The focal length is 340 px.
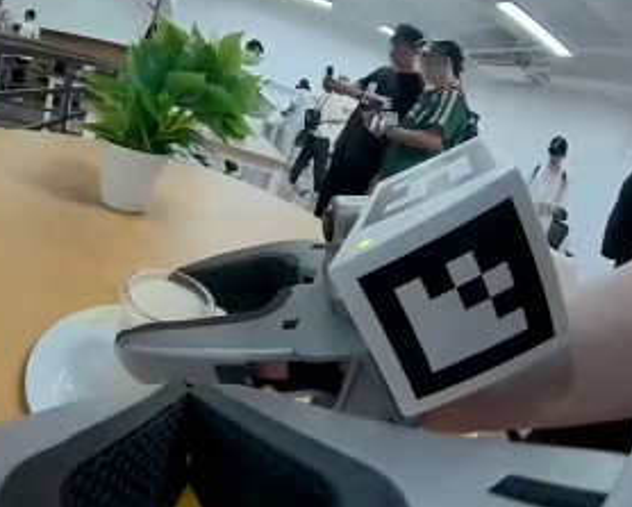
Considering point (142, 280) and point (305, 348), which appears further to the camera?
point (142, 280)

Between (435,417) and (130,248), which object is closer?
(435,417)

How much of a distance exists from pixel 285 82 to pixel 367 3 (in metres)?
1.978

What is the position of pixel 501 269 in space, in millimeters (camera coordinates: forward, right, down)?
(110, 58, 5)

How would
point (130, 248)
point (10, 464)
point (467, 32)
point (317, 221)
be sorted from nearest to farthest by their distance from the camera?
1. point (10, 464)
2. point (130, 248)
3. point (317, 221)
4. point (467, 32)

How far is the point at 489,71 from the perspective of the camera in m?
5.900

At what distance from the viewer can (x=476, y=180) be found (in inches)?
4.31

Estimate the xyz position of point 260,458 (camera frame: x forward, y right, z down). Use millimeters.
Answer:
(77, -10, 49)

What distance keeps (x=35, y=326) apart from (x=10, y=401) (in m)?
0.072

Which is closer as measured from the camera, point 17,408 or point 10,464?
point 10,464

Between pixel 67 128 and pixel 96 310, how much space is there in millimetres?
2042

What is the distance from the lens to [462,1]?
14.182ft

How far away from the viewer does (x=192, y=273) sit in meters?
0.213

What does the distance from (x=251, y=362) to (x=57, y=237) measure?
308 millimetres

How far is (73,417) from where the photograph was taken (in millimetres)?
69

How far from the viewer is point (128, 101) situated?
1.188 feet

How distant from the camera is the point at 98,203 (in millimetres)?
423

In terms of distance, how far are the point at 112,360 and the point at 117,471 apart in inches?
6.71

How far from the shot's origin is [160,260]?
1.206 feet

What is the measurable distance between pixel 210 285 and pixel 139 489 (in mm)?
152

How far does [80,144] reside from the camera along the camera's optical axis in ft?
2.086

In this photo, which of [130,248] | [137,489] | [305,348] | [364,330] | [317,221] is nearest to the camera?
[137,489]

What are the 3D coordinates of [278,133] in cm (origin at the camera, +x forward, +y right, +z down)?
(566.5, -56.3, -204.1)
